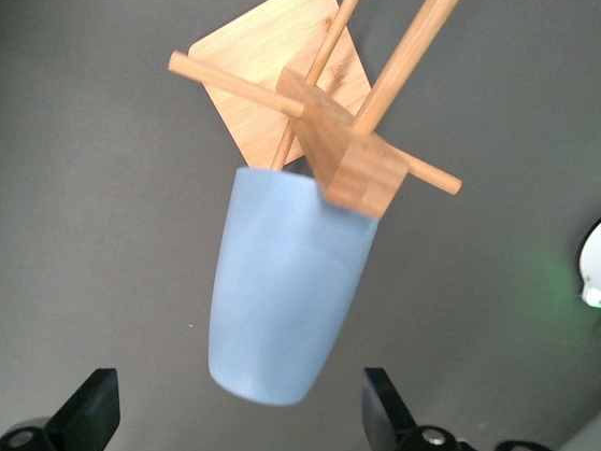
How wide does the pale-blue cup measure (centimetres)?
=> 7.0 cm
